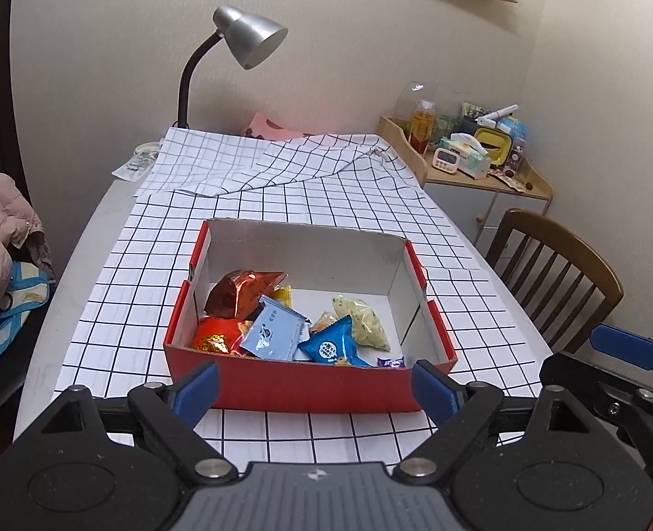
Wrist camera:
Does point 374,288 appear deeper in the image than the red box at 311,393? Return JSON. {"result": true}
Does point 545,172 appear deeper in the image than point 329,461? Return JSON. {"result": true}
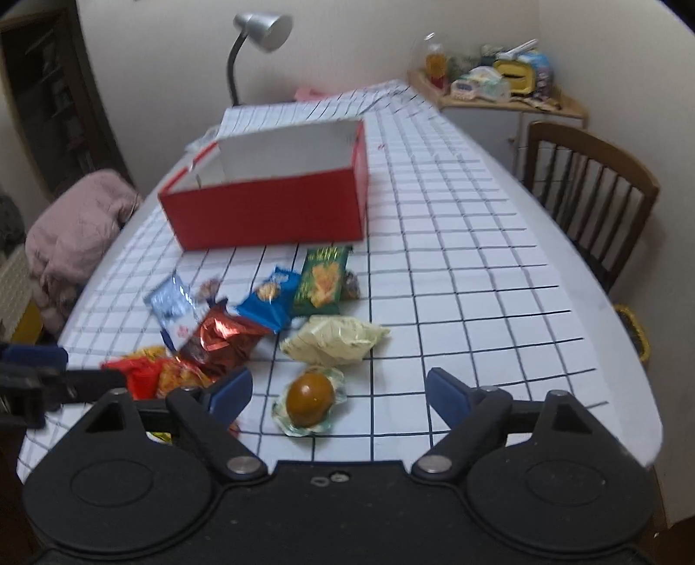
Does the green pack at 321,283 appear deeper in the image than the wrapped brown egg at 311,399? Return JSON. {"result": true}
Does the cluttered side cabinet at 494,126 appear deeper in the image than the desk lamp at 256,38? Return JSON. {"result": true}
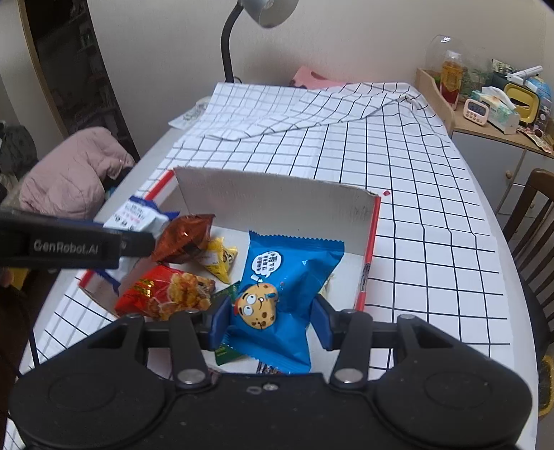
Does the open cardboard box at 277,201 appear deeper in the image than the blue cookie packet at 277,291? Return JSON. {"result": true}
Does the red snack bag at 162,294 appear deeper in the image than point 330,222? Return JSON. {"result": false}
